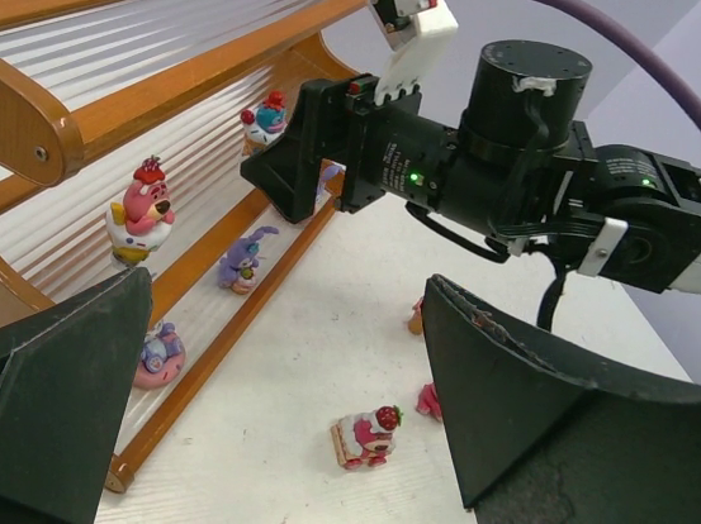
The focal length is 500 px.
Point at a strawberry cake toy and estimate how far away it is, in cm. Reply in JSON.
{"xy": [361, 436], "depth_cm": 44.8}
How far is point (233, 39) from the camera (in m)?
0.313
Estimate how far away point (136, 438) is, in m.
0.397
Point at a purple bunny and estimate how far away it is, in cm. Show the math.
Position in the image: (241, 257)
Edge pixels: (219, 285), (270, 227)
Size in pixels = √((270 - 219)² + (285 - 227)²) = 77 px
Actual size ≈ 8.6 cm
Distance from the camera = focal length × actual size / size in pixels = 500 × 8.6 / 77 = 55.8 cm
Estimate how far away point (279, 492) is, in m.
0.428
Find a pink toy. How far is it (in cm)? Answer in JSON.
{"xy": [426, 403], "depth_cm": 54.1}
